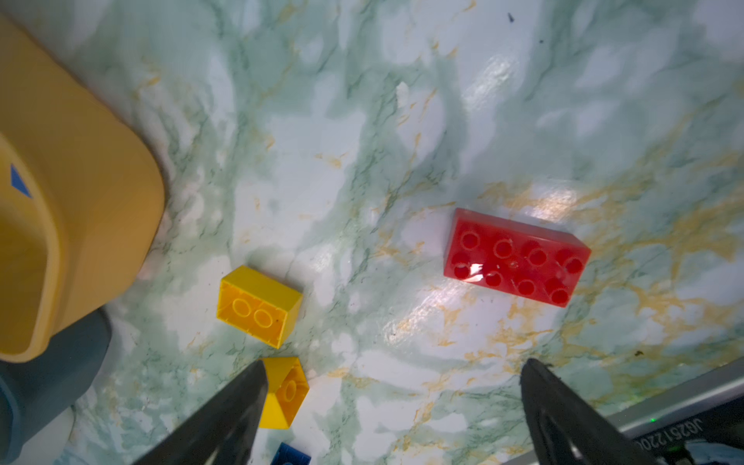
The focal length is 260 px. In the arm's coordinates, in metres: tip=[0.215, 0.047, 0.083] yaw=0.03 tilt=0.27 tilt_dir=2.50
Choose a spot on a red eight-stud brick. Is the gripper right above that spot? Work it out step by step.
Red eight-stud brick: pixel (515, 258)
Going straight down, the gripper lands at: (412, 275)
Gap right in the picture ≈ 0.053 m
Gap up in the picture ≈ 0.023 m
Picture right, in the arm's axes = (cos(yaw), sin(yaw)) = (cos(0.03), sin(0.03)) = (1.000, 0.030)
Picture up, in the arm's axes = (-sin(yaw), cos(yaw)) = (-0.030, 1.000)
Move = gap right × picture right + gap up × picture up = 0.053 × (1.000, 0.030) + 0.023 × (-0.030, 1.000) = (0.052, 0.025) m
Goal = tip + move = (0.215, 0.047) + (0.052, 0.025) = (0.267, 0.072) m
Distance to move = √(0.052² + 0.025²) = 0.058 m
Lined up (within 0.02 m)? 0.058 ≥ 0.02, so no
